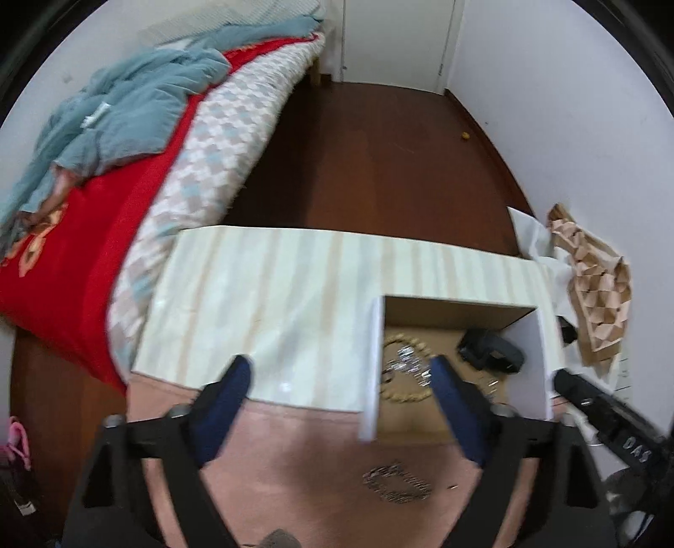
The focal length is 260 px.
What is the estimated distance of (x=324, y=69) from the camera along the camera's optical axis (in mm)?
1530

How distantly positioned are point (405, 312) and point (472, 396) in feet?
0.55

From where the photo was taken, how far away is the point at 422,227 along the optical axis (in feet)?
3.04

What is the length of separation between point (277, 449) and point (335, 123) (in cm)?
151.1

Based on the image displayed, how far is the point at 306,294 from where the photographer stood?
0.29 meters

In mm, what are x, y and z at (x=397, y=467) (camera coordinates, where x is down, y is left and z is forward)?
(182, -59, 208)

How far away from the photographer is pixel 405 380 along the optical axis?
249mm

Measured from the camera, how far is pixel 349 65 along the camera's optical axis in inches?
58.99

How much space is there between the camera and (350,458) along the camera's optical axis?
0.700 ft

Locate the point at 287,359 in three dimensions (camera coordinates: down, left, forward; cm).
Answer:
(7.6, 5.3, 25.6)

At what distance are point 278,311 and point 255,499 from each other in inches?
8.34

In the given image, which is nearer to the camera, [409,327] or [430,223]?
[409,327]

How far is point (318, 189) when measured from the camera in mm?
991

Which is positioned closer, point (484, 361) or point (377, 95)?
point (484, 361)

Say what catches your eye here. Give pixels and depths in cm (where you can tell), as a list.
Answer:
- striped pale cover (274, 287): 29.4 cm
- black watch (493, 350): 21.6 cm
- silver chain bracelet (398, 483)
- gold bead bracelet (405, 398)
- open cardboard box (421, 422): 23.0 cm

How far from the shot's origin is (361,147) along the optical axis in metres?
1.15

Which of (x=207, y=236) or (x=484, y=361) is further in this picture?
(x=207, y=236)

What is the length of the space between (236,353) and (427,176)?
1128mm
